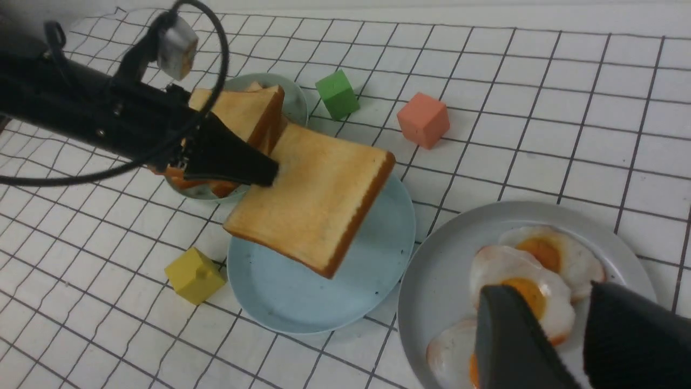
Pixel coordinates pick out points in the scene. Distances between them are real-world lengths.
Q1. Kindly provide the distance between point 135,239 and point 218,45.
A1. Around 31.2 cm, point to point.

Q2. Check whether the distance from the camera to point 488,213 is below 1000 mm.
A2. yes

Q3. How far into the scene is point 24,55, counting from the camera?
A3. Roughly 35.5 cm.

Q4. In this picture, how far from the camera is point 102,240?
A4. Approximately 56.8 cm.

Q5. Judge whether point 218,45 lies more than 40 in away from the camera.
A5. no

